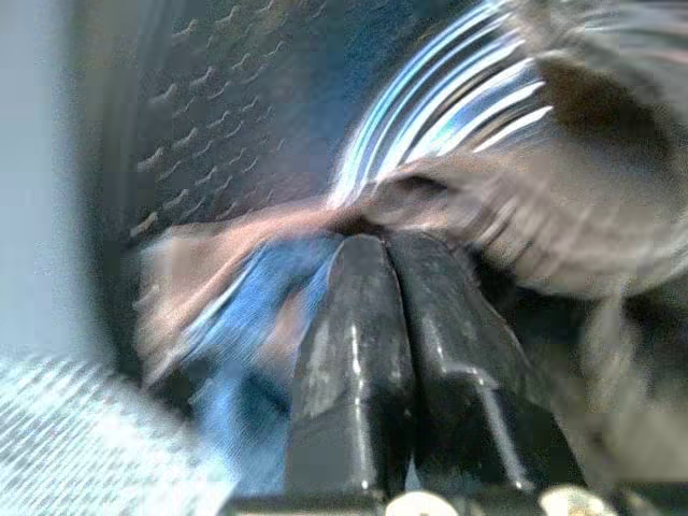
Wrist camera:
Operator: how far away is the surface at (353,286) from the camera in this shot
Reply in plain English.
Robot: Looking through the camera, the surface at (353,286) is about 2.6 in away.
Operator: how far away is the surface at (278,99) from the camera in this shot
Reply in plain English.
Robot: Looking through the camera, the surface at (278,99) is about 15.6 in away.
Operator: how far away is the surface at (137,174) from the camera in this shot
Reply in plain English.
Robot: Looking through the camera, the surface at (137,174) is about 11.8 in away.
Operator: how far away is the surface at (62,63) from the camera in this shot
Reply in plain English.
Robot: Looking through the camera, the surface at (62,63) is about 9.3 in away.
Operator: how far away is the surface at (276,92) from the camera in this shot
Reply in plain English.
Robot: Looking through the camera, the surface at (276,92) is about 15.4 in away.
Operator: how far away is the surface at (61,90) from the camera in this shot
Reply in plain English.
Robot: Looking through the camera, the surface at (61,90) is about 9.4 in away.
